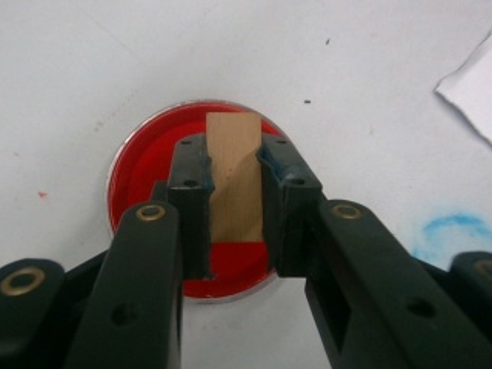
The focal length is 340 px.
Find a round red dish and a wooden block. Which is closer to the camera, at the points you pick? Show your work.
Round red dish: at (142, 162), depth ≈ 13.4 cm
Wooden block: at (232, 126), depth ≈ 9.2 cm
Comparison: 9.2 < 13.4
Closer to the camera: wooden block
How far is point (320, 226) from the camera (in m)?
0.075
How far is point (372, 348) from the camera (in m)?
0.053
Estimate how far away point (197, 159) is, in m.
0.091
